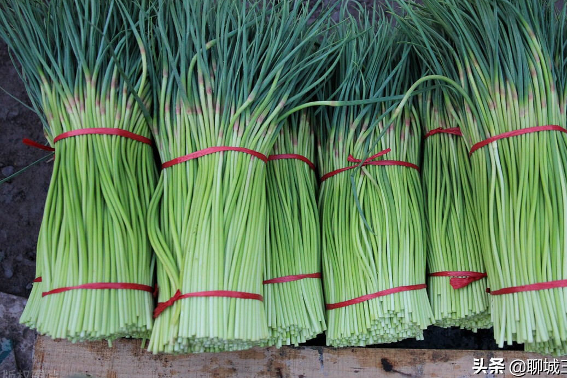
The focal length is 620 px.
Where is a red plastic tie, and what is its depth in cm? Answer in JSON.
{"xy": [89, 132], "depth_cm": 67.9}
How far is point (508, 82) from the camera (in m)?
0.697
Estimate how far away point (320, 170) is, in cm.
80.1
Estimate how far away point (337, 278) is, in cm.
74.8
